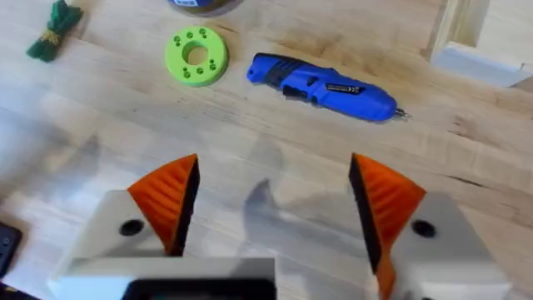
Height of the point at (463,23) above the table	4cm
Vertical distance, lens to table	43cm
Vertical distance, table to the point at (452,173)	0cm
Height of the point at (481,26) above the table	5cm
